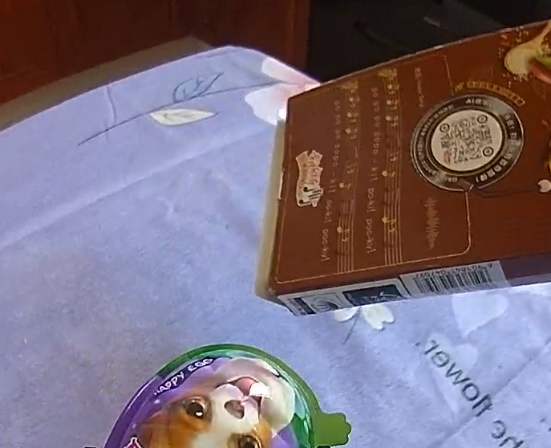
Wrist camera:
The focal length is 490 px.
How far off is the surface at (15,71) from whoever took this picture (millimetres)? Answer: 1162 millimetres.
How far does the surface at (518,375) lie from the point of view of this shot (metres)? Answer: 0.237 metres.
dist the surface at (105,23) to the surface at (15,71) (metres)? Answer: 0.281 metres.
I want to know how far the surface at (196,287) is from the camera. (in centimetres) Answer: 26.3 centimetres.
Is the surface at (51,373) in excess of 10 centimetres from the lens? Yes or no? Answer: Yes.
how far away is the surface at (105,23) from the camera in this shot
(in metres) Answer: 1.262 metres.
